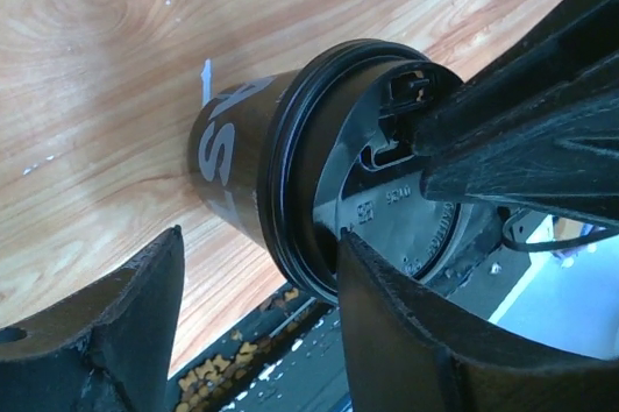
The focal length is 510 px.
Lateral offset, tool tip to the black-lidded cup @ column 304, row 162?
right 1.3 cm
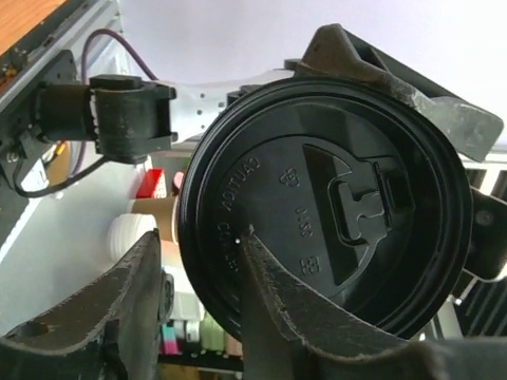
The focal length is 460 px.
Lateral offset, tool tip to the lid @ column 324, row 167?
right 4.0 cm
